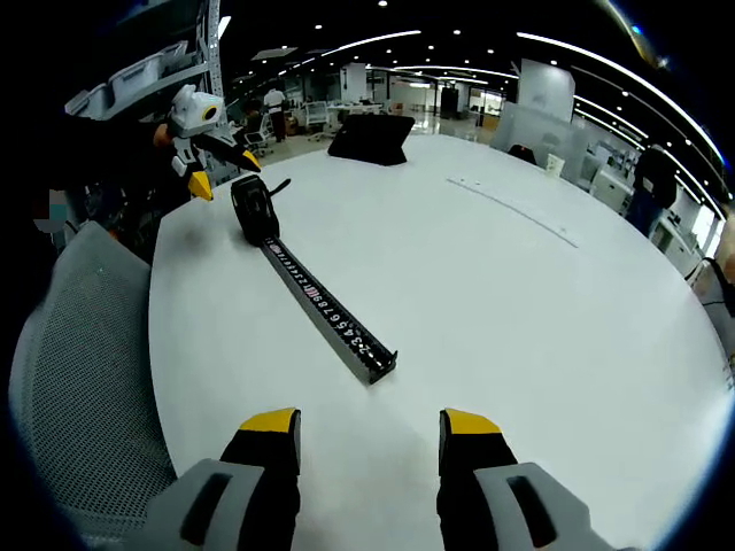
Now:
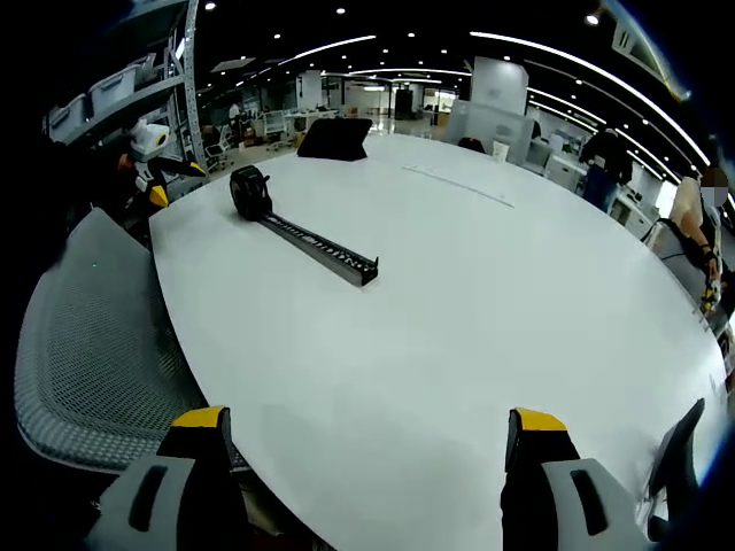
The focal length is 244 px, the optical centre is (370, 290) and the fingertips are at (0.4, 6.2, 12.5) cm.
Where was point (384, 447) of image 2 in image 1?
out of view
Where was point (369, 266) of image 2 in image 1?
[383, 359]
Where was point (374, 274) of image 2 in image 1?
[389, 367]
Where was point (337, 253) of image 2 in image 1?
[343, 324]
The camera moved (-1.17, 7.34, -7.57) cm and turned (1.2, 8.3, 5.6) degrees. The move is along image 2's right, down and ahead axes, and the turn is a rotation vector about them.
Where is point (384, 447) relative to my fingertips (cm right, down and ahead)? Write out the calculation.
Same point in image 1: out of view, so can't triangulate
Depth by eye ≈ 14.1 cm
Right of the camera ≈ 1.0 cm
Down from the camera ≈ 10.7 cm
Offset = (right, down, depth) - fingertips = (1.0, 10.7, 14.1) - (0.4, 6.2, 12.5) = (0.6, 4.5, 1.6) cm
Is that point where the fingertips would close? no
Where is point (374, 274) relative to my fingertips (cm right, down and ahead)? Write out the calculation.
Same point in image 1: (389, 367)
Lens distortion: small
With the camera's turn undone = (389, 367) rotated by (-1.2, -8.3, -5.6) degrees = (361, 372)
Disparity in y = 372 - 274 = 98 px
Pixels from centre = 372 - 290 = 82 px
Depth = (focal length * move down - pixels from centre * move ahead) / disparity = (244 * 7.34 - 82 * (-7.57)) / 98 = (1790.96 - (-620.74)) / 98 = 2411.7 / 98 = 24.6 cm
Right of the camera = (x - centre x) * depth / focal length = (374 - 370) * 24.6 / 244 = 0.4 cm
Down from the camera = (y - centre y) * depth / focal length = (274 - 290) * 24.6 / 244 = -1.6 cm
Offset = (right, down, depth) - fingertips = (0.4, -1.6, 24.6) - (0.4, 6.2, 12.5) = (0.0, -7.8, 12.1) cm
Is that point where the fingertips would close? no
